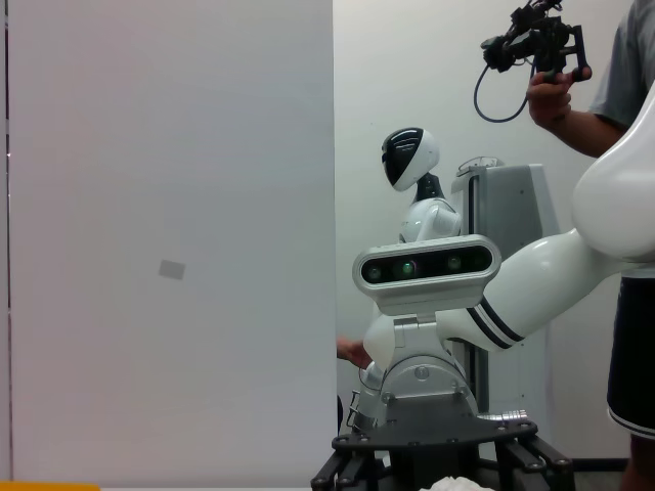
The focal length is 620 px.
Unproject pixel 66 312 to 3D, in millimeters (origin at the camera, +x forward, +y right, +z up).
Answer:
(757, -307, -78)

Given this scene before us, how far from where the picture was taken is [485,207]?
6.321 ft

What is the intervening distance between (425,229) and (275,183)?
45.96 inches

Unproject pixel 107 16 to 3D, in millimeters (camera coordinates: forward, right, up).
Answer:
(752, -254, 277)

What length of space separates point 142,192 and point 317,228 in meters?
0.217

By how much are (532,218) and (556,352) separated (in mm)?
1268

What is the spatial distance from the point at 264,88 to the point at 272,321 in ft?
0.940

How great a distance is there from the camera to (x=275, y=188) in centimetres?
76.6

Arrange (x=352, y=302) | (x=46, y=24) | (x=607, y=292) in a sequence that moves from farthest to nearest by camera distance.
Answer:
1. (x=607, y=292)
2. (x=352, y=302)
3. (x=46, y=24)

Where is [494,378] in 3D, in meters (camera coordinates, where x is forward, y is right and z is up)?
(1.939, 0.538, -0.406)

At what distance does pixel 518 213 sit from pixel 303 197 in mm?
1312

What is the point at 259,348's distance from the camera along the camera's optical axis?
76.9 centimetres

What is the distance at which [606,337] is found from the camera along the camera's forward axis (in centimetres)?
294.8

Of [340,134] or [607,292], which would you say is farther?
[607,292]

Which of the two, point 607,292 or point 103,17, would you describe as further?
point 607,292

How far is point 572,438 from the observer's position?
2.962 m

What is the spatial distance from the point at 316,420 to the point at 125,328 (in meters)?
0.260

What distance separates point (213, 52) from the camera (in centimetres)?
75.8

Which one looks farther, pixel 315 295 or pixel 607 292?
pixel 607 292

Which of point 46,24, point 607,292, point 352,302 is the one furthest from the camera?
point 607,292

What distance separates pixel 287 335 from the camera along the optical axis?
77.1 centimetres

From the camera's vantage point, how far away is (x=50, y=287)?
756 millimetres

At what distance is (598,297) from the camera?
115.96 inches
